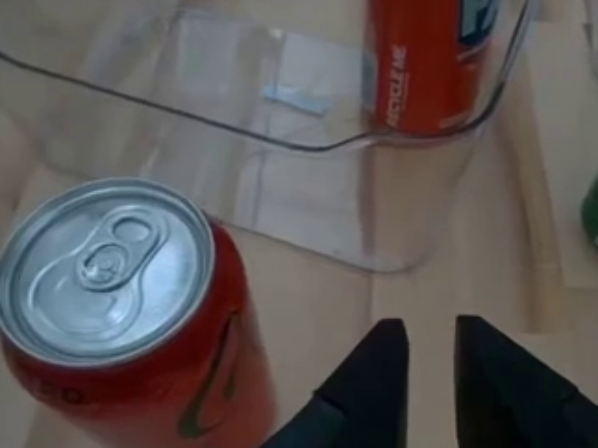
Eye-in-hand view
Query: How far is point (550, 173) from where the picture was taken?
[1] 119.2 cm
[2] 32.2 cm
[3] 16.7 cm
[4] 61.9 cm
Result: [2] 32.2 cm
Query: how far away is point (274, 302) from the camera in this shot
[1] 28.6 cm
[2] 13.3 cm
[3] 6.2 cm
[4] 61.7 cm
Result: [1] 28.6 cm
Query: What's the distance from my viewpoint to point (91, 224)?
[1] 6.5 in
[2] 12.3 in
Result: [1] 6.5 in
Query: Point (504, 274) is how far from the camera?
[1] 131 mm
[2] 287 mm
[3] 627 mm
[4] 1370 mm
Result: [2] 287 mm
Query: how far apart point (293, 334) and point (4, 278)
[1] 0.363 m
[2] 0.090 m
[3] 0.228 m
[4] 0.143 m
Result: [4] 0.143 m
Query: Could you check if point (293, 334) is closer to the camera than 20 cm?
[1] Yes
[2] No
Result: [2] No
